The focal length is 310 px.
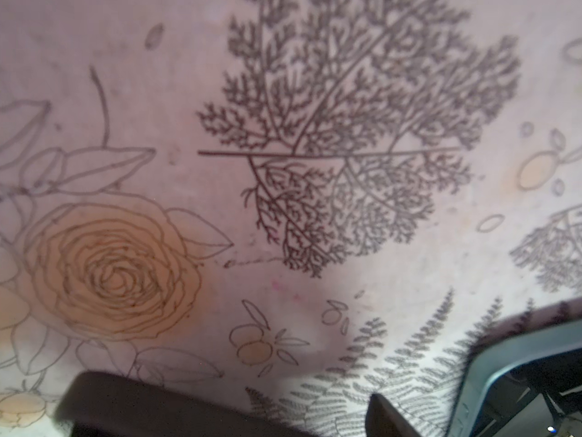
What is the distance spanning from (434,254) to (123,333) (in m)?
0.083

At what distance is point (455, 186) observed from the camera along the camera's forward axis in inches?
2.97

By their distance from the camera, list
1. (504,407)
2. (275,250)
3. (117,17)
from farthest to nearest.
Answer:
(504,407)
(275,250)
(117,17)

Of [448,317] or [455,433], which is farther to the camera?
[455,433]

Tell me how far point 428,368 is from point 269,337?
62 millimetres

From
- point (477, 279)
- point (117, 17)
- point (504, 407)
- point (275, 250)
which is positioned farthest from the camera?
point (504, 407)

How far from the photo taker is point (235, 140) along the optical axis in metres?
0.057

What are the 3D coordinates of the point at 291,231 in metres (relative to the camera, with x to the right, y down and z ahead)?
(0.000, 0.003, 0.071)

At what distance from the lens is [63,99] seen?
0.047 metres

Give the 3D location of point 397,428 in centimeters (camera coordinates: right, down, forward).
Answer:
(2.6, 4.9, 7.8)

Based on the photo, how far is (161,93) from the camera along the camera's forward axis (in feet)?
0.165

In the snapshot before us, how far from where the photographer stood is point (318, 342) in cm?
9.2

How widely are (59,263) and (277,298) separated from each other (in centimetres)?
5.1

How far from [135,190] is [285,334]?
55 mm

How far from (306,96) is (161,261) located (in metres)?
0.044

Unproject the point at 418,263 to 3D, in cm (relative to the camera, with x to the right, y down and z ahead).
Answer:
(3.3, 1.2, 8.5)

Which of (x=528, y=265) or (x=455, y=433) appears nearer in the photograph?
(x=528, y=265)

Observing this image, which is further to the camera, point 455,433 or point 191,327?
point 455,433

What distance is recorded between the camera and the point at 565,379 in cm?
11.8

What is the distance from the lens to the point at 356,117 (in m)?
0.061

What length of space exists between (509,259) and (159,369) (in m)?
0.103

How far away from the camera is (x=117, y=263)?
0.063 m

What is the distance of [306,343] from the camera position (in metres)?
0.091
